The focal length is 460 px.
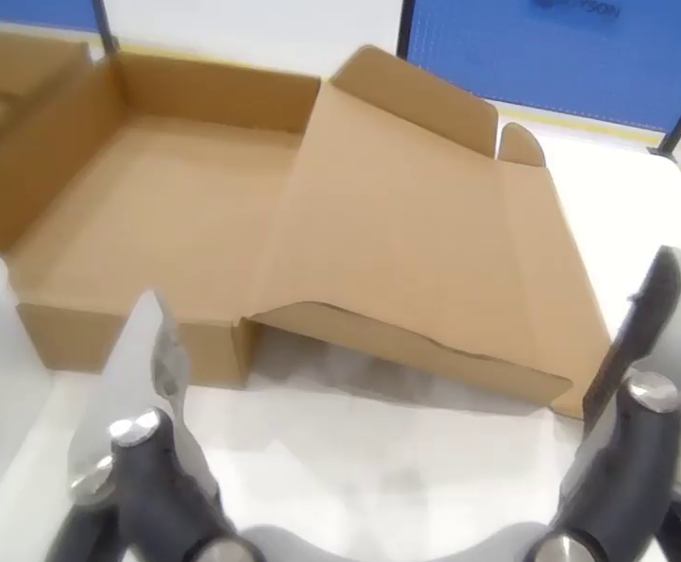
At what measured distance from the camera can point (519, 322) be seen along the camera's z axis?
0.320 meters

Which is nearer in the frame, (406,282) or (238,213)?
(406,282)

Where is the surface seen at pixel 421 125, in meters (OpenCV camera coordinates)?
(0.084, -0.167, 0.478)

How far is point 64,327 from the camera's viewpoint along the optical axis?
269 mm

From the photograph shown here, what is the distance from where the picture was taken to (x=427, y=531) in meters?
0.247

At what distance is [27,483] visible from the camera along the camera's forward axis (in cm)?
26.1

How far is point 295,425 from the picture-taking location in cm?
28.7

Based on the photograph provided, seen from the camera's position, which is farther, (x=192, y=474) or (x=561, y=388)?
(x=561, y=388)

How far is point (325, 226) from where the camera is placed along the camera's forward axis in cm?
32.0

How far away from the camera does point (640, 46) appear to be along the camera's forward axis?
1951mm

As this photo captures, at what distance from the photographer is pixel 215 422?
0.287 m

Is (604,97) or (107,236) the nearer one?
(107,236)

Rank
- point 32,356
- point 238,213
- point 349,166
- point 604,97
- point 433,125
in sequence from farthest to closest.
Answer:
point 604,97
point 433,125
point 238,213
point 349,166
point 32,356

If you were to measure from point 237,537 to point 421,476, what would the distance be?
0.226 meters

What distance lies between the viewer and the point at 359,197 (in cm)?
35.3

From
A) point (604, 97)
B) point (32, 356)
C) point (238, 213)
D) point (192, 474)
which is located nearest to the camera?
point (192, 474)

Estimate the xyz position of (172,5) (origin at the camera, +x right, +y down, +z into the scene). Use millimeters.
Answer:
(-824, -1336, 2255)

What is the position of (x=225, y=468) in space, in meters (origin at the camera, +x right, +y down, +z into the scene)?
(-0.066, 0.106, 0.269)

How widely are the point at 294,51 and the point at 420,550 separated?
2.464 meters

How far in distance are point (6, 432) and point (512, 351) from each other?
0.294 m

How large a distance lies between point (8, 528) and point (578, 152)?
0.619 metres

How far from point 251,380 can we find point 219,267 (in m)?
0.105

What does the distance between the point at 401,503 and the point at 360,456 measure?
36mm
